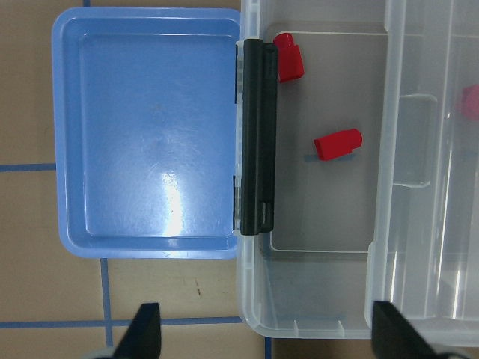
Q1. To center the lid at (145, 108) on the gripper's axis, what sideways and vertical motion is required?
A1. left by 147 millimeters, up by 124 millimeters

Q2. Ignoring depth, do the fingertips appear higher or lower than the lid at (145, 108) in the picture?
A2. lower

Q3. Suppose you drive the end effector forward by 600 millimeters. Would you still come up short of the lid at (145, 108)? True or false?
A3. false

